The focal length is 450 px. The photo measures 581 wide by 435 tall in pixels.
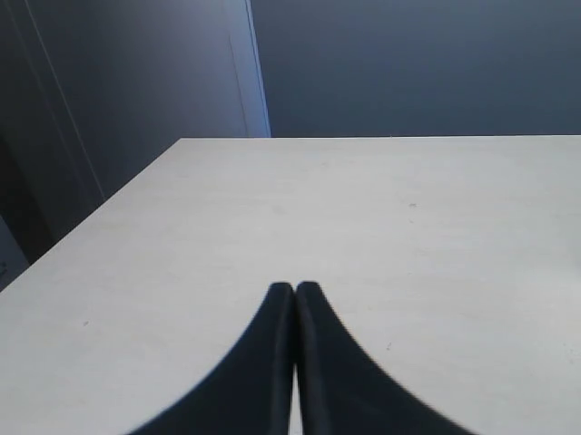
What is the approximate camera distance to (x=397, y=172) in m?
0.607

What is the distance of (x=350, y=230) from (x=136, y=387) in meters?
0.265

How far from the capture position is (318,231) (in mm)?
506

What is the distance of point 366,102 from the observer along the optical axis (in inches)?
38.17

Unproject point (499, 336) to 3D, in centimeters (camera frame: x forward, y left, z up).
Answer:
(35.0, -16.4, -10.8)

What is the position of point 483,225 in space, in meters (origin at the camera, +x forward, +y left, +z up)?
(0.484, -0.209, -0.030)

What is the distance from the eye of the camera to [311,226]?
51.9 cm

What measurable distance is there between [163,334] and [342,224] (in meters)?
0.228

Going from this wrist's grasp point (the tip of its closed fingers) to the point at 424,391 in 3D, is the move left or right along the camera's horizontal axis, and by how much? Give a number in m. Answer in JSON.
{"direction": "right", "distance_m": 0.093}

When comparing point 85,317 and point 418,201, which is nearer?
point 85,317

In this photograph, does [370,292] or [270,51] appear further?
[270,51]

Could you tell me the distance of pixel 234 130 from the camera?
1110 millimetres

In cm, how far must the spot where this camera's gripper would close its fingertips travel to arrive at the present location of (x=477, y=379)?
25.9

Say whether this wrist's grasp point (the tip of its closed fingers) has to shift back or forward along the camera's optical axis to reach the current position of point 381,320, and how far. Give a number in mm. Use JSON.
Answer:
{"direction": "forward", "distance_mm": 258}

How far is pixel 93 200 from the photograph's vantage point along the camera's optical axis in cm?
134.8

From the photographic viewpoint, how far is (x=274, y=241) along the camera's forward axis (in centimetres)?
50.0

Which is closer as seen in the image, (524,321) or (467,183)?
(524,321)

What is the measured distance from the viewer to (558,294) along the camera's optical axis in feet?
1.261

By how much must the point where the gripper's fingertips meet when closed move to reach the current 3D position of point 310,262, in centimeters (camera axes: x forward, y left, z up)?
(33.9, -2.0, -3.5)

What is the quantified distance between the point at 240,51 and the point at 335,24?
0.728ft

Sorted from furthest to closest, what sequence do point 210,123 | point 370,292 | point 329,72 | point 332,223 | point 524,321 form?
point 210,123
point 329,72
point 332,223
point 370,292
point 524,321

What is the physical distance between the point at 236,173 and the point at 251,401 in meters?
0.606

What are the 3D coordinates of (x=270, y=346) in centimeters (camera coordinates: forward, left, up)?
(8.4, 0.3, -2.8)

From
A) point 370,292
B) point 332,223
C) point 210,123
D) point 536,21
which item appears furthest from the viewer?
point 210,123

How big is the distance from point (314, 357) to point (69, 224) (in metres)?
1.465

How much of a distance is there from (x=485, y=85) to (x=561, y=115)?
0.546 ft

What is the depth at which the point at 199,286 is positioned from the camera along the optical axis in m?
0.443
